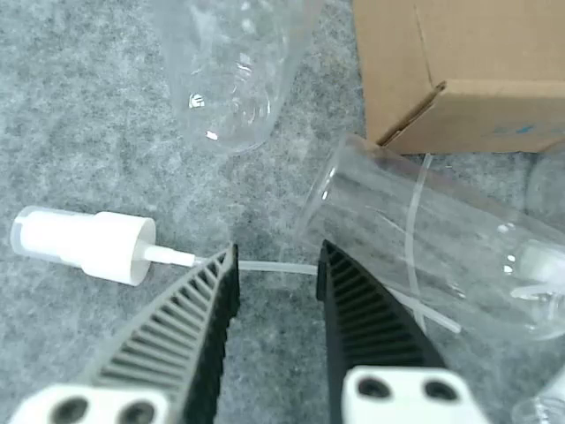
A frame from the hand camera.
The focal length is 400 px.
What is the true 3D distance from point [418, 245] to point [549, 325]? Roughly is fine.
0.06 m
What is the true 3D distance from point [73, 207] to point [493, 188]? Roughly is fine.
0.18 m
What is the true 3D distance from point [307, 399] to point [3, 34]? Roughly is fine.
0.21 m
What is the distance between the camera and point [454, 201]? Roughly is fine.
0.17 m
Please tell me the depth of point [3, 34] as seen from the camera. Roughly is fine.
0.18 m
